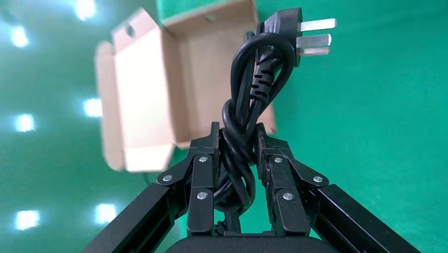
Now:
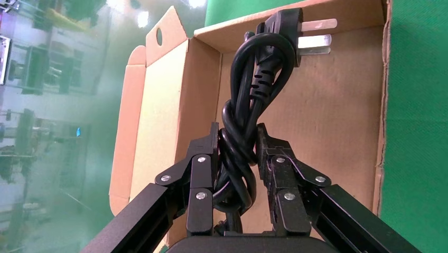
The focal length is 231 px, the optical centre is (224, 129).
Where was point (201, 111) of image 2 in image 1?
[174, 73]
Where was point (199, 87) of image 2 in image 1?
[171, 59]
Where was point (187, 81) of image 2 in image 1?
[164, 55]
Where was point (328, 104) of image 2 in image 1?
hidden
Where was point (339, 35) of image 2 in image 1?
[241, 20]
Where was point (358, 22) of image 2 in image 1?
[248, 14]
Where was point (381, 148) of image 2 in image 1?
hidden
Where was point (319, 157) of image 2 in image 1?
hidden
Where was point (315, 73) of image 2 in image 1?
[234, 40]
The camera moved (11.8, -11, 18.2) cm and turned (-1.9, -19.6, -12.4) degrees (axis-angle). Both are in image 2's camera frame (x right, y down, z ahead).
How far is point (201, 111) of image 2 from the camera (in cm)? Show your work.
Match in image 1: (174, 73)
Lens distortion: small
Corrected for the turn = (174, 73) rotated by (1.9, 19.6, 12.4) degrees = (267, 64)
Shift in x = 267 - 201 = 66 px
Pixels from centre = 267 - 224 = 43 px
Depth = (focal length * move right - pixels from centre * move ahead) / shift = (231 * 11.8 - 43 * 18.2) / 66 = (2725.8 - 782.6) / 66 = 1943.2 / 66 = 29.4 cm
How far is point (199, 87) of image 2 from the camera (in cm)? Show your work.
Match in image 1: (171, 59)
Lens distortion: small
Corrected for the turn = (171, 59) rotated by (1.9, 19.6, 12.4) degrees = (267, 50)
Shift in x = 267 - 199 = 68 px
Pixels from centre = 267 - 224 = 43 px
Depth = (focal length * move right - pixels from centre * move ahead) / shift = (231 * 11.8 - 43 * 18.2) / 68 = (2725.8 - 782.6) / 68 = 1943.2 / 68 = 28.6 cm
